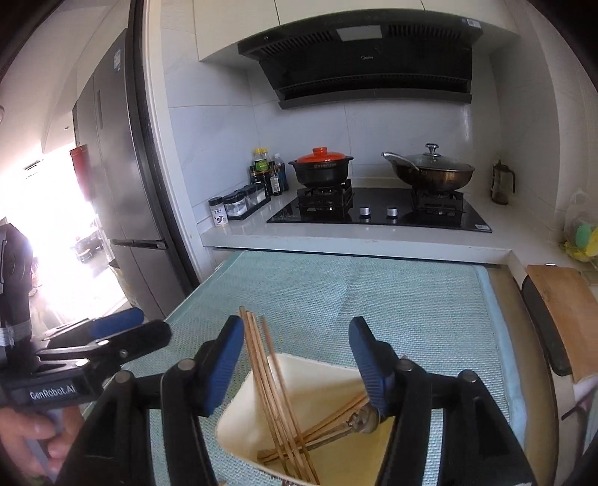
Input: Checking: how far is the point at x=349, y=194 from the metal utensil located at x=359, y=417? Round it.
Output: 81cm.
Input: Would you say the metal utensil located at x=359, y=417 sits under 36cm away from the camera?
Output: Yes.
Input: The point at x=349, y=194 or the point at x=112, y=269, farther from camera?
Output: The point at x=112, y=269.
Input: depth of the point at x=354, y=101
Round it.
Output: 85cm.
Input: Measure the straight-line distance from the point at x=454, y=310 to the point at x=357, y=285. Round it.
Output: 23cm.
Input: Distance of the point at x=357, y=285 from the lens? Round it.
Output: 52cm.
